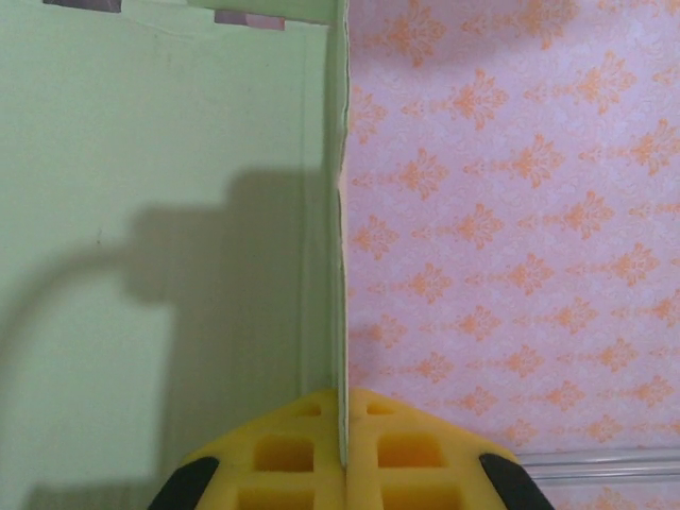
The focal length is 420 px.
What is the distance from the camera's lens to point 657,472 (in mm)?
615

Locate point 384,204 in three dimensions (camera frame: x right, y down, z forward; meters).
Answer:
(0.046, -0.054, 0.482)

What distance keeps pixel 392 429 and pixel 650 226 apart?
53.9cm

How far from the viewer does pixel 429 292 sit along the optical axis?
535 millimetres

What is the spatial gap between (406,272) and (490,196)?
135mm

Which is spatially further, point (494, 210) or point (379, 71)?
point (494, 210)

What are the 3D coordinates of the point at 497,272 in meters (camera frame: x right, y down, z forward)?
(0.191, 0.026, 0.517)

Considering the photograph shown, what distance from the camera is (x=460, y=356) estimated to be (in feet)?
1.90

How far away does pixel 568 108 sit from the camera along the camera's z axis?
0.42 meters

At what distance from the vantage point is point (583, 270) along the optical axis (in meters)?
0.51

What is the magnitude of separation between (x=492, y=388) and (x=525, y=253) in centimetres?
22.2

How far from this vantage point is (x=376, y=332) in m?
0.57

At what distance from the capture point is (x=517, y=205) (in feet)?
1.56

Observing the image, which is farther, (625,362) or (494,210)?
(625,362)

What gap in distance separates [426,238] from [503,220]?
91mm

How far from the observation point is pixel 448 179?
1.526ft

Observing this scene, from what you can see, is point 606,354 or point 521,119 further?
point 606,354
